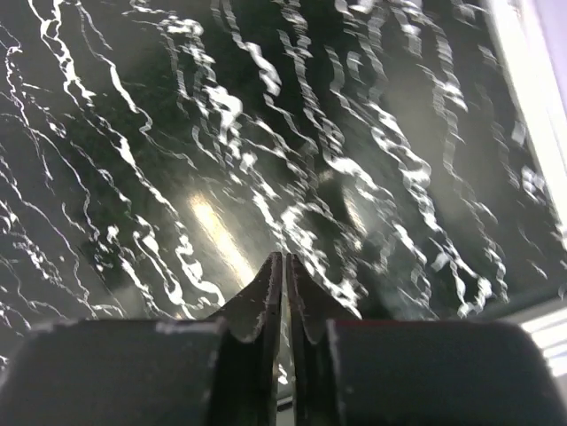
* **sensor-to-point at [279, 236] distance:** 15.9 in.
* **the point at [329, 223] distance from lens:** 15.5 in.
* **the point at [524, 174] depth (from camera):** 14.2 in.
